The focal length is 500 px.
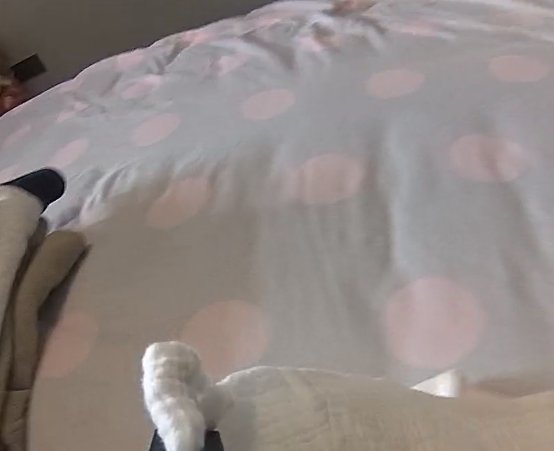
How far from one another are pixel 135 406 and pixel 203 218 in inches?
7.80

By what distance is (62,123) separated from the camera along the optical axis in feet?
2.64

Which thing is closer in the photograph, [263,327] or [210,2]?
[263,327]

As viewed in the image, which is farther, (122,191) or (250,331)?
(122,191)

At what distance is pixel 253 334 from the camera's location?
14.23 inches

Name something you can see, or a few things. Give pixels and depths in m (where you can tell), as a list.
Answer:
- dotted bed (399, 170): 0.450 m
- white garment (367, 428)

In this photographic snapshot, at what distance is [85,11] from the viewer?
1.67m

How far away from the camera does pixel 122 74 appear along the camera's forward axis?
882 mm

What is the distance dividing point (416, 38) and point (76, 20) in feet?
4.86

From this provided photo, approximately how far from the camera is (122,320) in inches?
16.15

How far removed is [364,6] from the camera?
0.78 meters

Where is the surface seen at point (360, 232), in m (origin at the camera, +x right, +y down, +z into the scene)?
(0.068, 0.005, 0.406)

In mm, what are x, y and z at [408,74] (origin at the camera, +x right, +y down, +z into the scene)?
(158, -181, 573)

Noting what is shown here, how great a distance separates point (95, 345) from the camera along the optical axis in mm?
397

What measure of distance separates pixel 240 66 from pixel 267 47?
62 mm

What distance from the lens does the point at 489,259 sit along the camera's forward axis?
1.148 ft

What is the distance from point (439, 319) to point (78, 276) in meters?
0.34

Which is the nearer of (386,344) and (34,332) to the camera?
(386,344)
